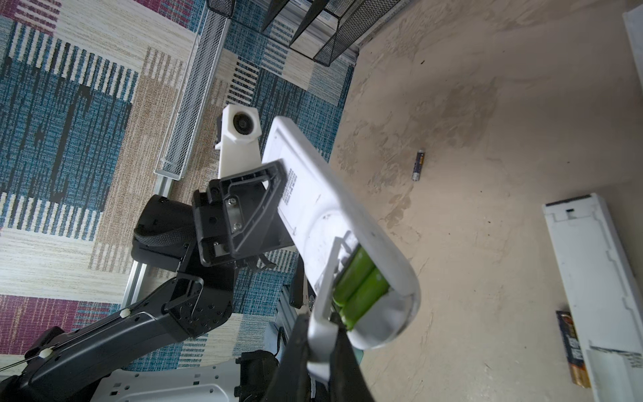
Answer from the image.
how far away is the spot at pixel (445, 349) from the camera in this shot
Use centimeters. No need to be exact.
=> Depth: 24 cm.
how far away is the spot at pixel (108, 253) from the camera in this shot
Use centimeters. No need to be exact.
=> Depth: 56 cm.
how far away is the spot at pixel (585, 328) from the camera in this shot
Use centimeters. No need to be exact.
=> Depth: 15 cm.
how far away is the spot at pixel (458, 265) from the camera in this shot
Use centimeters. No need to be exact.
=> Depth: 25 cm.
how far away is the spot at pixel (87, 87) from the camera in this shot
Use centimeters. No need to be exact.
=> Depth: 51 cm.
